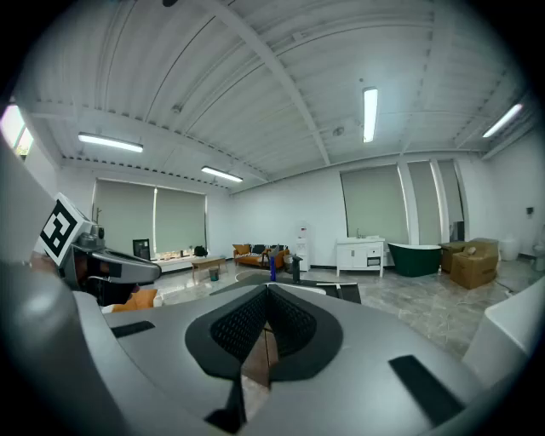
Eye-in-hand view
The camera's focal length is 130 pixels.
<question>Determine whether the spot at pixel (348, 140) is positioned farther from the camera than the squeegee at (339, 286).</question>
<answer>yep</answer>
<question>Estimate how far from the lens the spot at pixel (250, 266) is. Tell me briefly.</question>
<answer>Roughly 11.5 feet from the viewpoint.</answer>
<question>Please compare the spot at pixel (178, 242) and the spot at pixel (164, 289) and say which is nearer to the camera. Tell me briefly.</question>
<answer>The spot at pixel (164, 289) is closer to the camera.</answer>
